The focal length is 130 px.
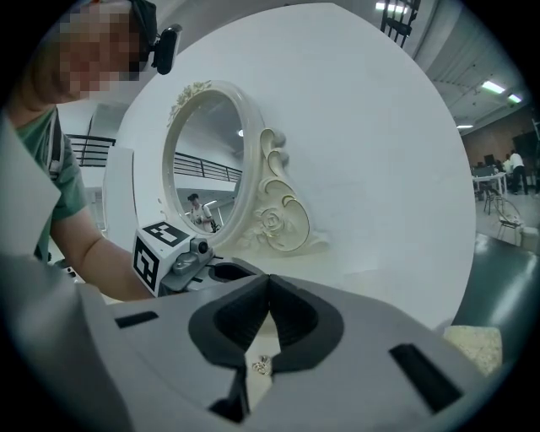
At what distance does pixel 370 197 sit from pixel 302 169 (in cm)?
17.1

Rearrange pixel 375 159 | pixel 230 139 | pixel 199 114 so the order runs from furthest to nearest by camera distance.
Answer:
pixel 199 114, pixel 230 139, pixel 375 159

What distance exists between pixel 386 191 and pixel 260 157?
308 millimetres

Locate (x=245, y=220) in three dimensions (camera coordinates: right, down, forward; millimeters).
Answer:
(-66, 17, 332)

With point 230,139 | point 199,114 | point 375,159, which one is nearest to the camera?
point 375,159

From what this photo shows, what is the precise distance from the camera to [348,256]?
270 mm

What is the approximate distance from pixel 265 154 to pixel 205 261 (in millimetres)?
260

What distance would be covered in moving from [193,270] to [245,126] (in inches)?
13.52

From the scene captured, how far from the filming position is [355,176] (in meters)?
0.249

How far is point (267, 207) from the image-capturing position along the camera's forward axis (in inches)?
12.15

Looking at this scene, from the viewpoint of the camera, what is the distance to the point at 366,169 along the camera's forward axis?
0.782ft

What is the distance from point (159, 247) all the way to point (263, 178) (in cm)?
25.1

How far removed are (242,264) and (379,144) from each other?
0.378 meters

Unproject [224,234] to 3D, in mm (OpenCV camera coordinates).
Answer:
(-134, 59, 362)

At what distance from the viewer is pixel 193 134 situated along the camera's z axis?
1.461 ft

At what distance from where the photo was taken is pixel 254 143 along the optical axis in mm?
291

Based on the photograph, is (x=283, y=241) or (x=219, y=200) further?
(x=219, y=200)

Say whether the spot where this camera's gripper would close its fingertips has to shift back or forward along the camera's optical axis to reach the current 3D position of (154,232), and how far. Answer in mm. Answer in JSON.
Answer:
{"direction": "forward", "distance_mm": 22}

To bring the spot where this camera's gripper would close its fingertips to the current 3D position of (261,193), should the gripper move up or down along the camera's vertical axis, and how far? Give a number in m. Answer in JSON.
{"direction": "up", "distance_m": 0.103}

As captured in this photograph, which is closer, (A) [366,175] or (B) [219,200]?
(A) [366,175]

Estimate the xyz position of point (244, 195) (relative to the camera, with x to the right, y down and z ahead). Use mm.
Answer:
(-66, -48, 319)

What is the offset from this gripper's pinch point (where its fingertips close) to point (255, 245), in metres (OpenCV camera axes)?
(-0.034, 0.034, 0.234)

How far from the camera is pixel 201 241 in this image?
166 mm

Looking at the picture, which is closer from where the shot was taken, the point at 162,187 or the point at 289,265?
the point at 289,265

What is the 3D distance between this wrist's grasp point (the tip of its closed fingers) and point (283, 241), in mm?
201

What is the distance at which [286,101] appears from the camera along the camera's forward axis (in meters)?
0.278

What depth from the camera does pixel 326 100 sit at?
244 mm
